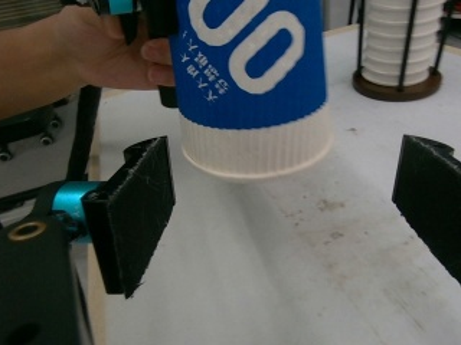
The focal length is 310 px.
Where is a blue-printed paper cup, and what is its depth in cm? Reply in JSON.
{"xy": [247, 43], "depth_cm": 10.5}
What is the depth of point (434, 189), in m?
0.091
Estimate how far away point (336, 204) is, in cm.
24.8
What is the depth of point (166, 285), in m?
0.210
